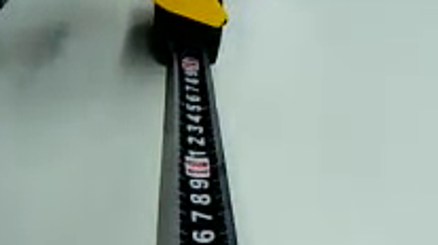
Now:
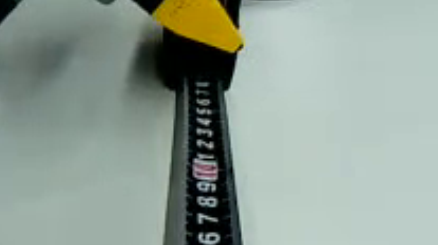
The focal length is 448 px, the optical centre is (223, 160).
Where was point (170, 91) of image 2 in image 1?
[162, 69]
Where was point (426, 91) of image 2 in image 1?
[404, 65]
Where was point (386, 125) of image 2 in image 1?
[367, 95]
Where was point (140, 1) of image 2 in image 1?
out of view
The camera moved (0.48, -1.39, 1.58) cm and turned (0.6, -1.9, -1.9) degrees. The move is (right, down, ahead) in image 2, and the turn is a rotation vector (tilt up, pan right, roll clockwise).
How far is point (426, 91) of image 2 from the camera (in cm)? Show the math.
Match in image 1: (404, 65)
Lens distortion: too large to triangulate
Depth ≈ 27.8 cm
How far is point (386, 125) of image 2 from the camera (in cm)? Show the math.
Match in image 1: (367, 95)
Lens distortion: too large to triangulate
Depth ≈ 24.8 cm
